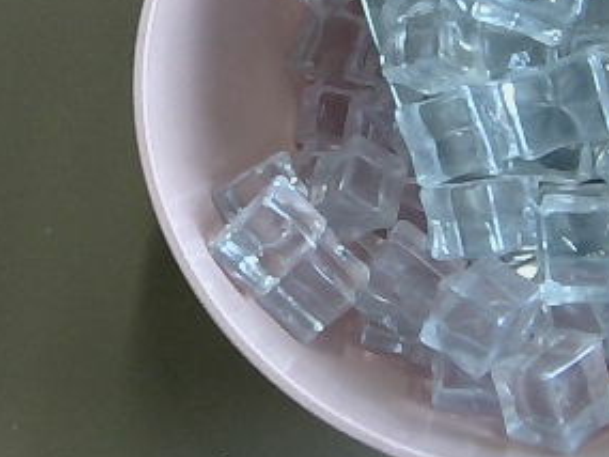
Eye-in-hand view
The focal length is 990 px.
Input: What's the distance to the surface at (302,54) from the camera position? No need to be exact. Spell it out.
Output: three hundred twenty-eight millimetres
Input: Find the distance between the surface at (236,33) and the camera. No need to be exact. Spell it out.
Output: three hundred two millimetres
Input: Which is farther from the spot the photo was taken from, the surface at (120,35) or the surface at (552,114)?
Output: the surface at (120,35)
